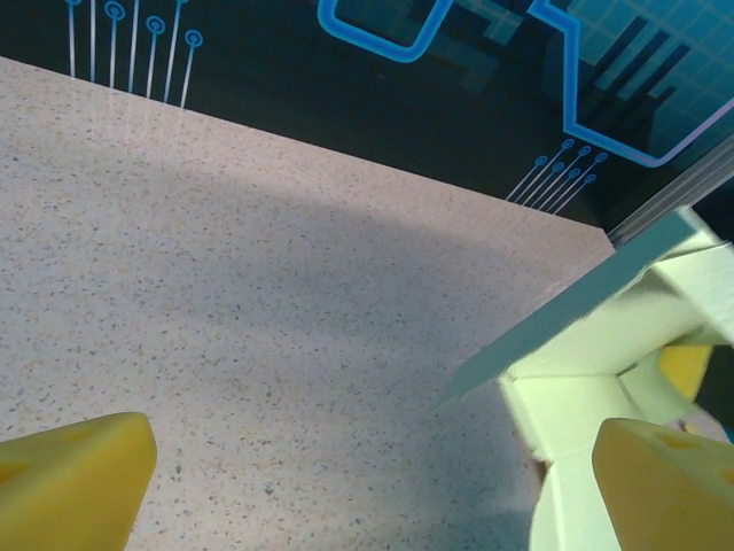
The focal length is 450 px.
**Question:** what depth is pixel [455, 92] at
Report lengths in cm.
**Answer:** Estimated at 56.3 centimetres.

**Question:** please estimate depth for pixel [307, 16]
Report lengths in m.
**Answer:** It's 0.466 metres away.

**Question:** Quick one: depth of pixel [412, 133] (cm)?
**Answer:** 60.3 centimetres, roughly.

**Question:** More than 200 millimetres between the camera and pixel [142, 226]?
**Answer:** yes

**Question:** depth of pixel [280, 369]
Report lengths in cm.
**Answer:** It's 38.0 centimetres away.

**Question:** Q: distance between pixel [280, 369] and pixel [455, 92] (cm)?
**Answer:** About 40.6 centimetres.

